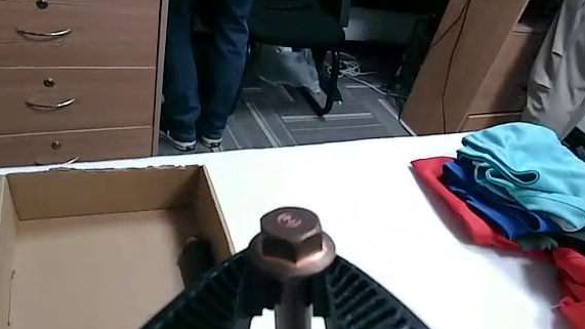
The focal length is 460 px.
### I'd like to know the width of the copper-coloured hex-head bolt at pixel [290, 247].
19 millimeters

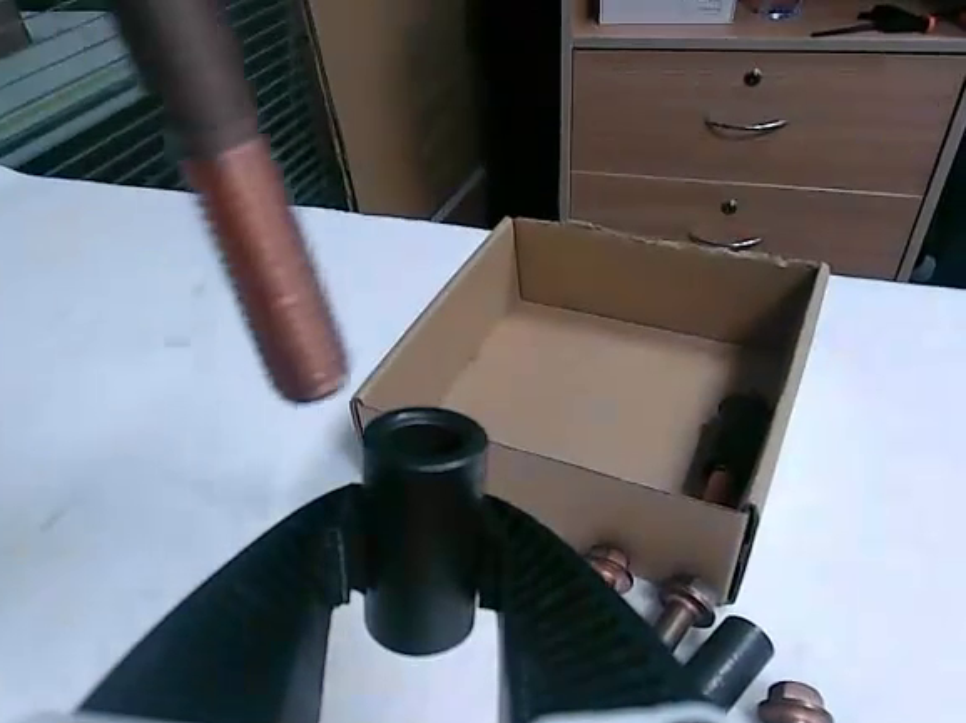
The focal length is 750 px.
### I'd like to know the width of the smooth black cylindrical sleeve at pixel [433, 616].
20 millimeters

